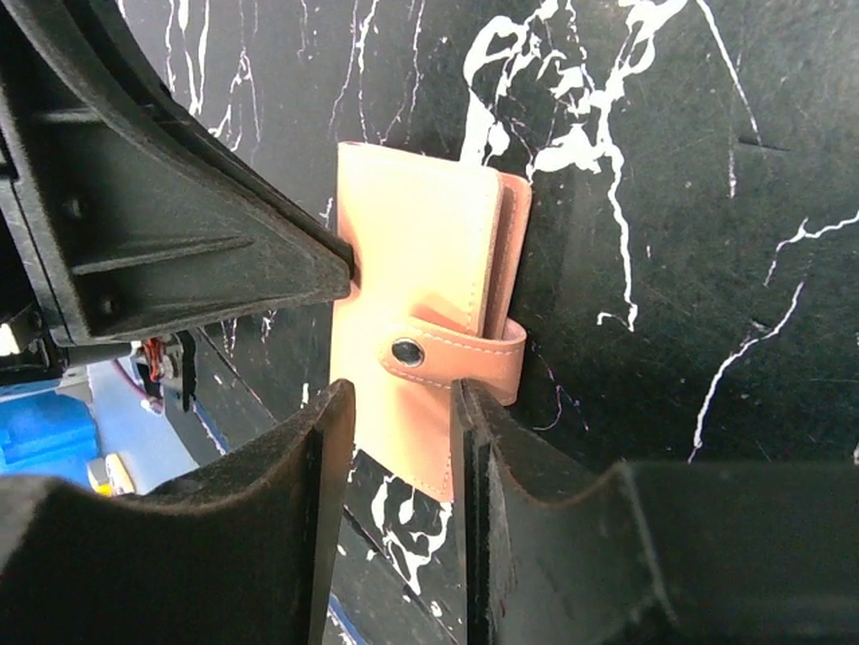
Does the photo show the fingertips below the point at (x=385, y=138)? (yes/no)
yes
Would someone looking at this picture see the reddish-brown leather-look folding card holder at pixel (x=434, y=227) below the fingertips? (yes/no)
no
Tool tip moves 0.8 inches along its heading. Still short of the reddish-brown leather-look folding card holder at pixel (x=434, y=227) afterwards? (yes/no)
yes
